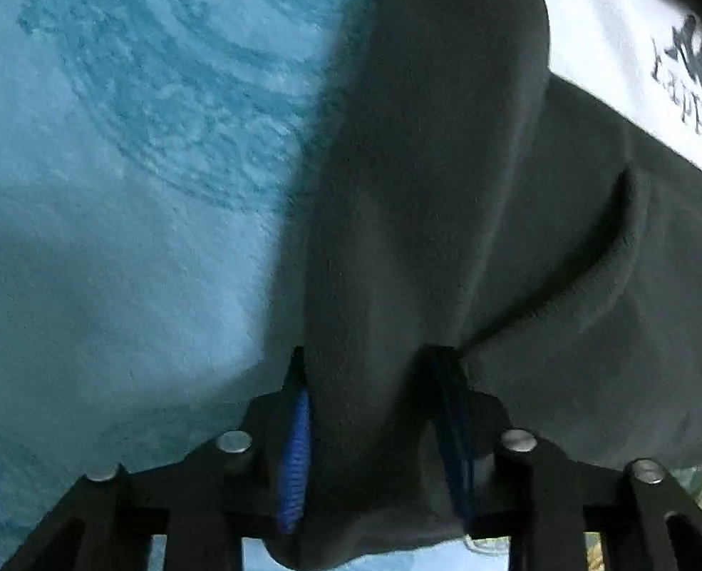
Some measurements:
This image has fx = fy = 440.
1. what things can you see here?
a dark grey and white piece of fabric with a logo, a blue patterned cloth, and the black gripper fingers.
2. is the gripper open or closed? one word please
open
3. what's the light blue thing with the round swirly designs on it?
a patterned cloth or blanket
4. Could you estimate how far the light blue patterned blanket at (52, 79) is from the camera?
97 millimetres
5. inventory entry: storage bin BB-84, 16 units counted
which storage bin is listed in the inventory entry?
bin BB-84
